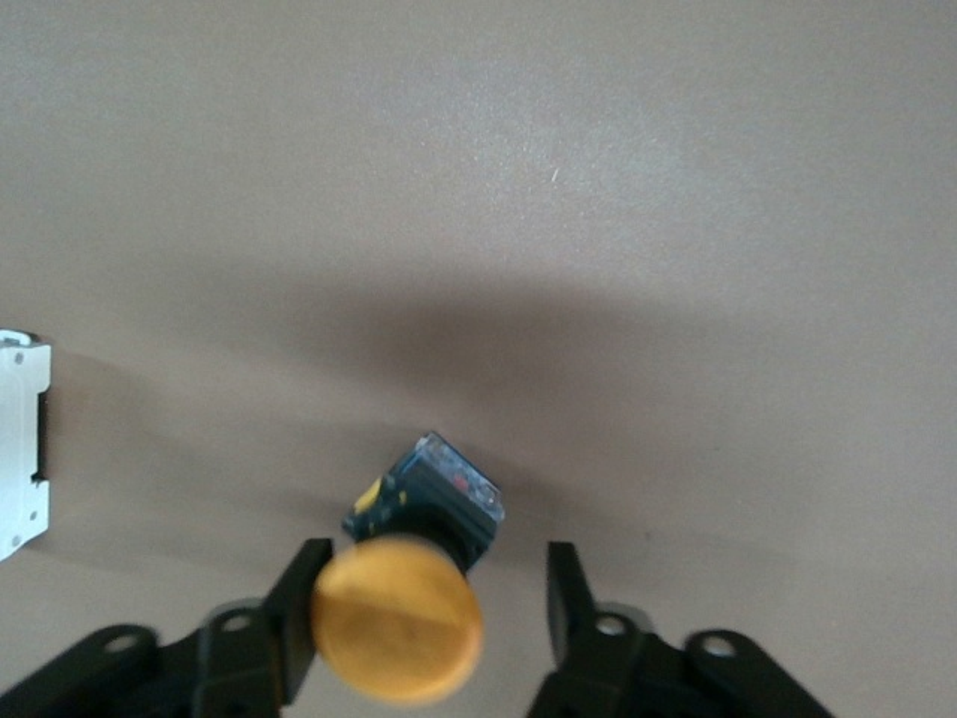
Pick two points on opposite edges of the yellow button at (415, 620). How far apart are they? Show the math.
Actual size: about 3.8 cm
Edges: (311, 620), (480, 620)
Size in pixels = 480 - 311 = 169 px
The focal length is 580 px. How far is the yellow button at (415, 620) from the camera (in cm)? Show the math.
Depth = focal length * actual size / size in pixels = 580 * 3.8 / 169 = 13.0 cm
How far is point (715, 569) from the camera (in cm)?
20.1
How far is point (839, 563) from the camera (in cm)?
19.7
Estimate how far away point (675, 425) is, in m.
0.19
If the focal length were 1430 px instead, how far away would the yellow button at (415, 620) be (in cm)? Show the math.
Depth = focal length * actual size / size in pixels = 1430 * 3.8 / 169 = 32.2 cm
